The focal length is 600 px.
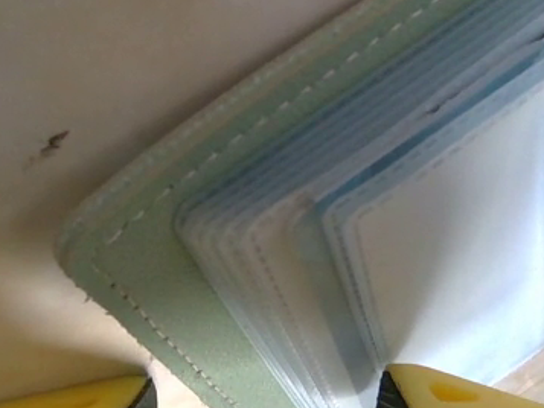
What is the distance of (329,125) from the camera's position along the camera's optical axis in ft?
0.204

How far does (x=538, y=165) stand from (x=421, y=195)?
21mm

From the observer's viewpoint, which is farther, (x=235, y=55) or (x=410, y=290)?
(x=410, y=290)

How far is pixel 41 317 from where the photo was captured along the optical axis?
0.070 metres

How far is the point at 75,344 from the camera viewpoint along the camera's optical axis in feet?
0.252

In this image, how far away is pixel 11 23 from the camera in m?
0.046

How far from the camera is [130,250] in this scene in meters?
0.061

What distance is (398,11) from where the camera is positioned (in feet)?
0.206

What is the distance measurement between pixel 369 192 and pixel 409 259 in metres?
0.017

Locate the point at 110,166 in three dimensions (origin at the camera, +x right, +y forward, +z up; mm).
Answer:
(-17, 61, 4)

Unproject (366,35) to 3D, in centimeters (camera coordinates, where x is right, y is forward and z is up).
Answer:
(1.0, 6.2, 1.8)

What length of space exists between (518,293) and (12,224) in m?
0.086

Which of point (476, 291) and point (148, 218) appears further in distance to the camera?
point (476, 291)

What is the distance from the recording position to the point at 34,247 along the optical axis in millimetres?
63

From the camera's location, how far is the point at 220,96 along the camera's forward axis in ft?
0.201

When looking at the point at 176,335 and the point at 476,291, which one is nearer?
the point at 176,335

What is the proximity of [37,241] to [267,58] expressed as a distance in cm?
3.1

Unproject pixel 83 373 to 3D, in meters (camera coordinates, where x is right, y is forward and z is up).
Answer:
(-0.026, 0.082, -0.023)

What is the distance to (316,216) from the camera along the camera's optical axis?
0.061 m
